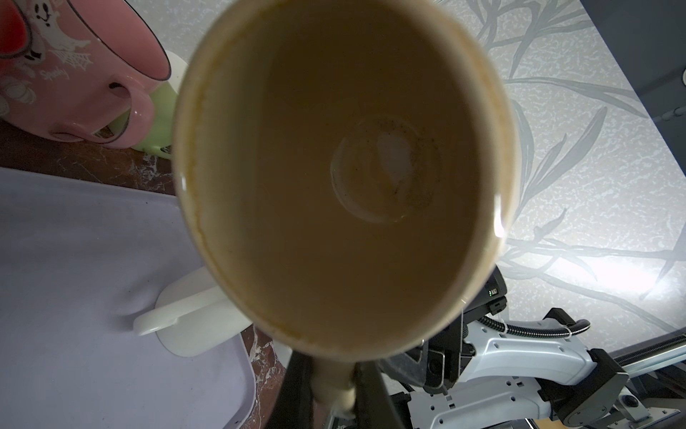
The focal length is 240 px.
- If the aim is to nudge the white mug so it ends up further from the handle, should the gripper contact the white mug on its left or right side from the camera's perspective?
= right
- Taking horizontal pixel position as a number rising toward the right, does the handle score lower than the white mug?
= no
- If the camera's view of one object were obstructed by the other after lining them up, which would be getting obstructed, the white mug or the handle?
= the white mug
